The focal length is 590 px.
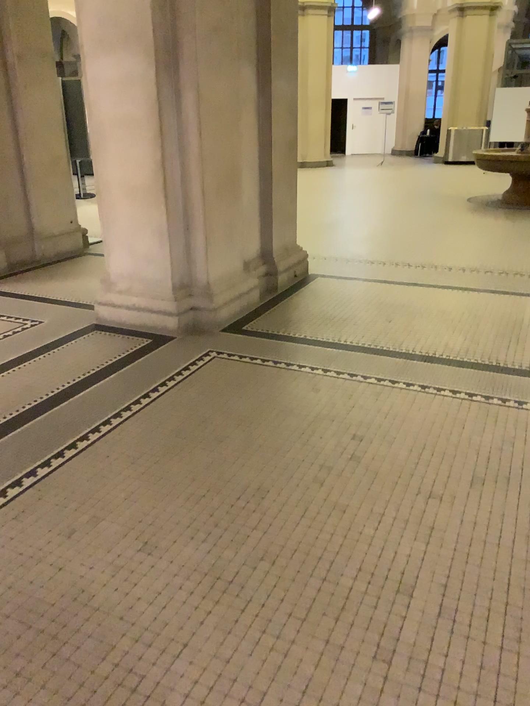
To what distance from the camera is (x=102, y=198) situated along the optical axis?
4.06 meters

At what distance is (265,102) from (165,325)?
1.95 m

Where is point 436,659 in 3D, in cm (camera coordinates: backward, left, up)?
(-158, -46, -85)

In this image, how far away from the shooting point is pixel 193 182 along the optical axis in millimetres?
3820

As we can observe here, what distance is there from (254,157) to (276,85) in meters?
0.67

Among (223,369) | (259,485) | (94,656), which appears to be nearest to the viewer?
(94,656)

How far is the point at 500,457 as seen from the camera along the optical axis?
98.5 inches

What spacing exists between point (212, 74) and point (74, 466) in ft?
8.78

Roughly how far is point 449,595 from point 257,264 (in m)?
3.38

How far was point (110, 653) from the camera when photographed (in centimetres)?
160

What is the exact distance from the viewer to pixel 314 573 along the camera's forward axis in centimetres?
188

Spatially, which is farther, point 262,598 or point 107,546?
point 107,546

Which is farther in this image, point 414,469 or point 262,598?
point 414,469

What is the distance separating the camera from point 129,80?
11.9ft

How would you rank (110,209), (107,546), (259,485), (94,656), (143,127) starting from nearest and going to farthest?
(94,656)
(107,546)
(259,485)
(143,127)
(110,209)

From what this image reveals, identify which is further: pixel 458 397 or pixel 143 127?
pixel 143 127

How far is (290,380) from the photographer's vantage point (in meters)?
3.28

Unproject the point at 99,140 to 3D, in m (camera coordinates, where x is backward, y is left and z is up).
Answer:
(-3.87, 1.09, 1.35)

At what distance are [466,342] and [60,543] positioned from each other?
9.02 feet

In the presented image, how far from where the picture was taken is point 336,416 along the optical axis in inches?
113

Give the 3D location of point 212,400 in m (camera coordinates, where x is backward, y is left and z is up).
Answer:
(-3.06, 0.27, -0.29)

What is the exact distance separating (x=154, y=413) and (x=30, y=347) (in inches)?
52.5

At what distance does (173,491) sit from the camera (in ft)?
7.59
